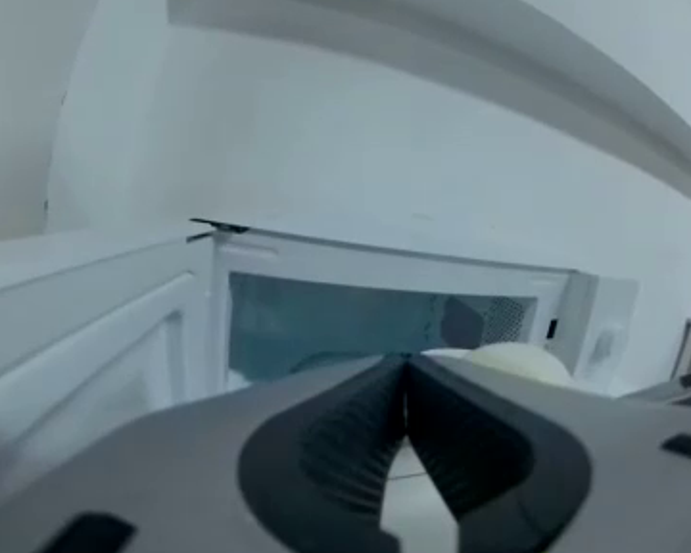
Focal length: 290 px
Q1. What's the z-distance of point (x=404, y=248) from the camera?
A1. 0.216 m

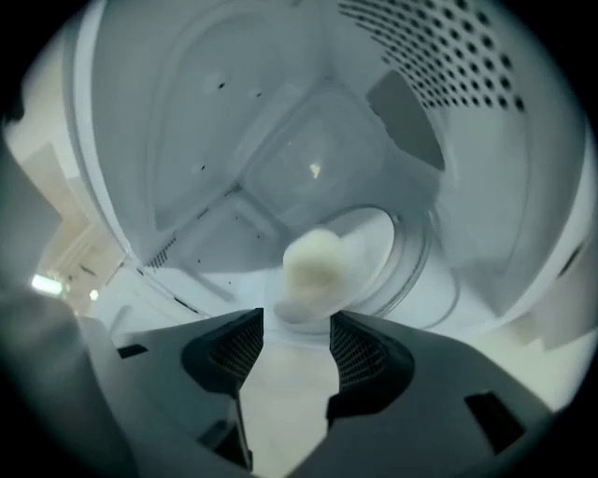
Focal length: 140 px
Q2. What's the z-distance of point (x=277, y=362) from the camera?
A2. 0.172 m

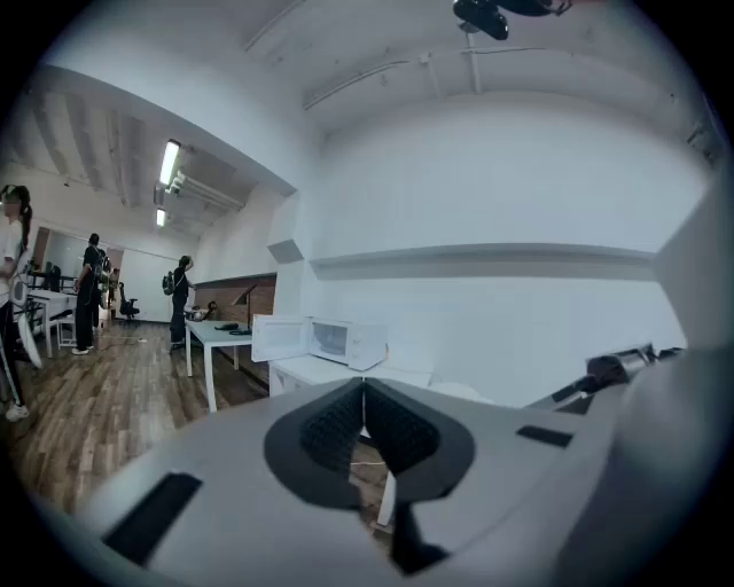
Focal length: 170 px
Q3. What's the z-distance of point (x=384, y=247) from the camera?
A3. 1.106 m

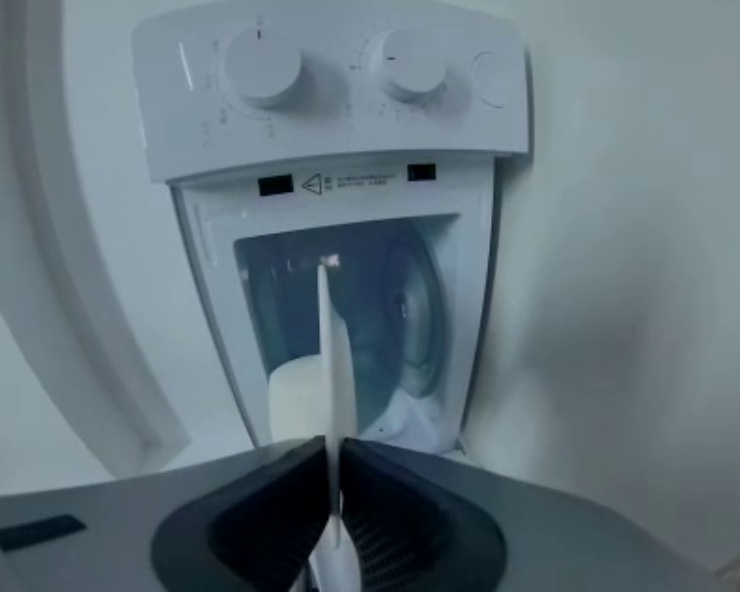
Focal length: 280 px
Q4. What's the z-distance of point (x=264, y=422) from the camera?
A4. 0.238 m

